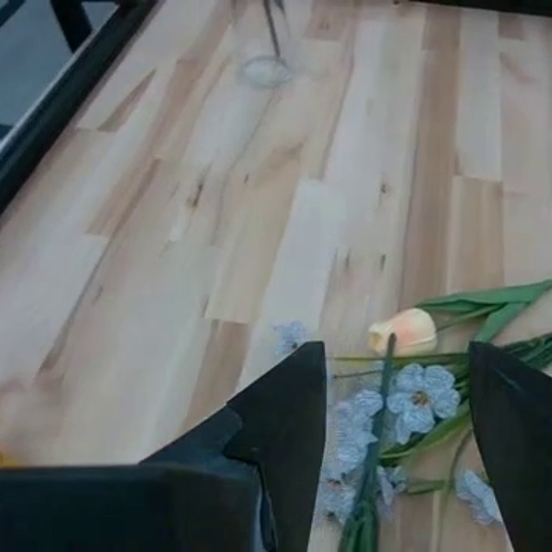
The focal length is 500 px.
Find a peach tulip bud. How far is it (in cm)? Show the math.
Pixel: (410, 324)
Edges: (368, 331), (434, 331)
Apparent size = 434 - 368 = 66 px
Real size ≈ 4.4 cm
Depth = focal length × real size / apparent size = 500 × 4.4 / 66 = 33.3 cm
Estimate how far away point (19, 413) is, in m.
0.312
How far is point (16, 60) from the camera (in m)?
2.034
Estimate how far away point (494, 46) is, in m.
0.564
